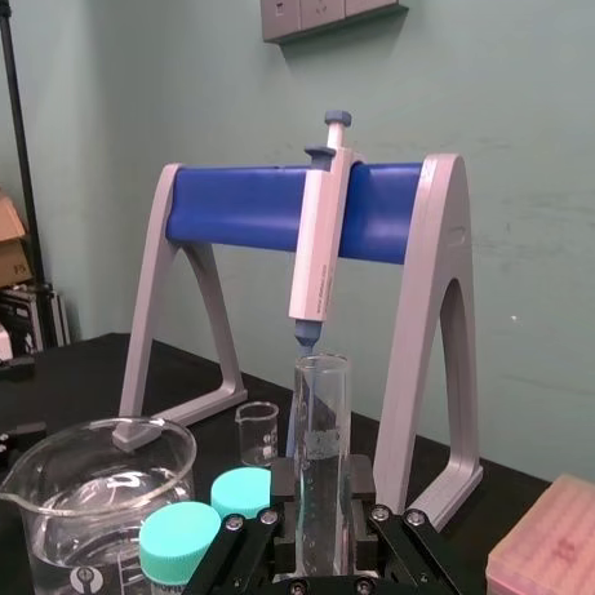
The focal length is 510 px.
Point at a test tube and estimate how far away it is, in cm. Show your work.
Position in the image: (324, 391)
Edge pixels: (296, 465), (347, 465)
Apparent span = 347 − 296 = 51 px
True span ≈ 1.5 cm
Distance = focal length × true span / apparent span = 510 × 1.5 / 51 = 15.0 cm
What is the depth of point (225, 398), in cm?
58.8
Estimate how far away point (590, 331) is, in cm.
64.1
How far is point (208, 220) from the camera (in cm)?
45.9
